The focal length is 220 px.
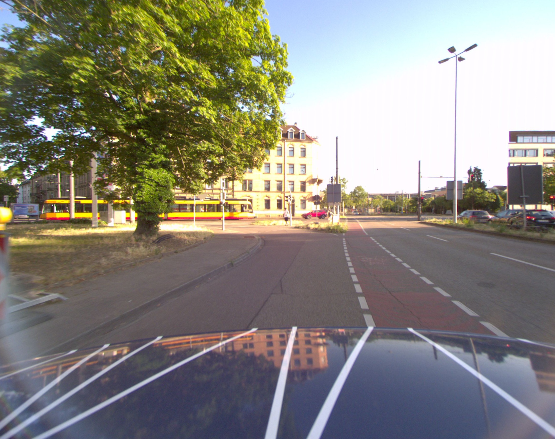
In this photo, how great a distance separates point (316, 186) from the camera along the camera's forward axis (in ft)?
150

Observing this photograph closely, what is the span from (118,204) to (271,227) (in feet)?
38.6

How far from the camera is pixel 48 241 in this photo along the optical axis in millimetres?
10568

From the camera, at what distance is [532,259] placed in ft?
21.4

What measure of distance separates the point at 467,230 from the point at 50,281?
19532 millimetres

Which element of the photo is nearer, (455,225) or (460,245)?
(460,245)

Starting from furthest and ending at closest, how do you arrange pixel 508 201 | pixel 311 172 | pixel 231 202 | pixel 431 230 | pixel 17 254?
pixel 311 172
pixel 231 202
pixel 431 230
pixel 508 201
pixel 17 254

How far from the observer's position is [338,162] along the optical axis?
2677 cm

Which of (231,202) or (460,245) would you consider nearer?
(460,245)

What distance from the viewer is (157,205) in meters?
9.14

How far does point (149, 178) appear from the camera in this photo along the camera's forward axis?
883cm

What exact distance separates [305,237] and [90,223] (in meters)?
18.9

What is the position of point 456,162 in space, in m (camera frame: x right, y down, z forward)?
(15.02, -4.79, 17.50)

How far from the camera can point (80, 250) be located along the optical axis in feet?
26.2

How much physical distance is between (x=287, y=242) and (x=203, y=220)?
25435 millimetres

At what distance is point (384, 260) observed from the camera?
7.30 metres

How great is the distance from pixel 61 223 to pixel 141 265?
20.4m

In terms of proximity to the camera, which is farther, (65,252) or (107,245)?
(107,245)

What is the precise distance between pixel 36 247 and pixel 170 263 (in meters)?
5.65

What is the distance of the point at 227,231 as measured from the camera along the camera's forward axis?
1841 cm

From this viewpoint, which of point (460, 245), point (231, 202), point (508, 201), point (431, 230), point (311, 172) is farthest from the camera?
point (311, 172)

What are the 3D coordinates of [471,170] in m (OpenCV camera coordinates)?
(59.05, -14.76, 63.18)

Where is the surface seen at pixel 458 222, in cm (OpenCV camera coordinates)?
(1636, 25, 1892)
